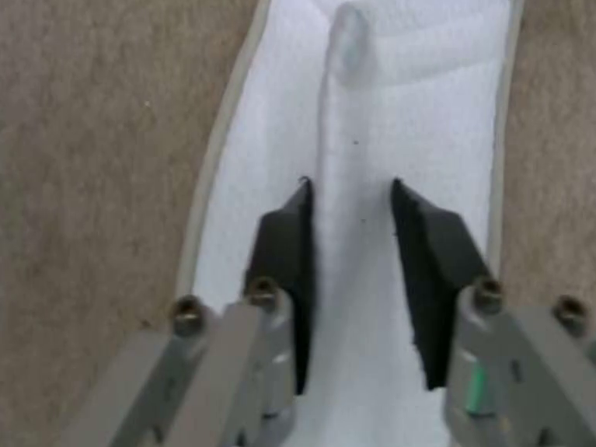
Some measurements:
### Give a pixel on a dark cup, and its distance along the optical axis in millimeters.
not found

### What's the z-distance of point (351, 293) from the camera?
143 millimeters

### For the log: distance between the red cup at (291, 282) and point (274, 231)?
no red cup in view

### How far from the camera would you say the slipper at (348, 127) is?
139 millimeters

